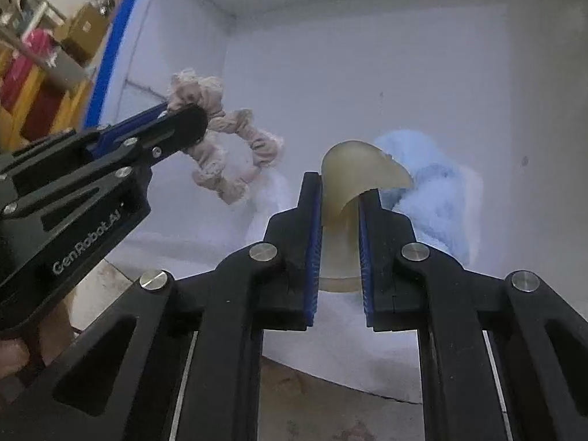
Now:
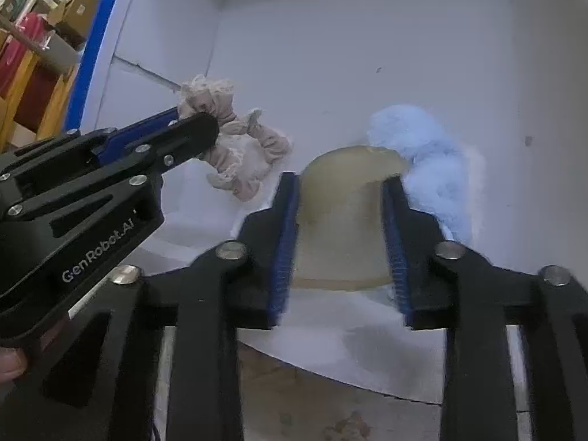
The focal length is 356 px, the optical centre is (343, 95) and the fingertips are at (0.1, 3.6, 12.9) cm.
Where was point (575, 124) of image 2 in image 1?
[568, 145]
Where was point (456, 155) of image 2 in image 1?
[454, 177]
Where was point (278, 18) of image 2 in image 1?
[284, 44]
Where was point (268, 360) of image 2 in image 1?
[280, 369]
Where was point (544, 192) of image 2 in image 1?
[539, 211]
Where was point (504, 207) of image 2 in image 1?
[501, 226]
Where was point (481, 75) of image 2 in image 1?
[478, 99]
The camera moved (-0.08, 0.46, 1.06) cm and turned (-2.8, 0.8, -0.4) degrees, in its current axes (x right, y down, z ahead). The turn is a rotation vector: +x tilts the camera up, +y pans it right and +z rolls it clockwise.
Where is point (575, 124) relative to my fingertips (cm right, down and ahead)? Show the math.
Same point in image 1: (568, 145)
Lens distortion: significant, but it mostly cancels in the depth
With the camera's turn undone = (568, 145) rotated by (2.8, -0.8, 0.4) degrees = (560, 129)
Shift in x = 560 − 575 = -15 px
Pixels from centre = 560 − 343 = 217 px
Depth = (focal length × move right − pixels from centre × move ahead) / shift = (356 × (-0.08) − 217 × 1.06) / (-15) = (-28.48 − 230.02) / (-15) = -258.5 / (-15) = 17.2 cm
Right of the camera ≈ 13.3 cm
Down from the camera ≈ 1.6 cm
From the fingertips = (right, down, depth) − fingertips = (13.3, 1.6, 17.2) − (0.1, 3.6, 12.9) = (13.2, -2.0, 4.3) cm
Would the fingertips close on that exact spot? no
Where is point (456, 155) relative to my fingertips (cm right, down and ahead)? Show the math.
Same point in image 1: (454, 177)
Lens distortion: too large to triangulate
Depth by eye ≈ 15.7 cm
Right of the camera ≈ 5.2 cm
Down from the camera ≈ 2.8 cm
From the fingertips = (right, down, depth) − fingertips = (5.2, 2.8, 15.7) − (0.1, 3.6, 12.9) = (5.1, -0.8, 2.8) cm
Would the fingertips close on that exact spot? no
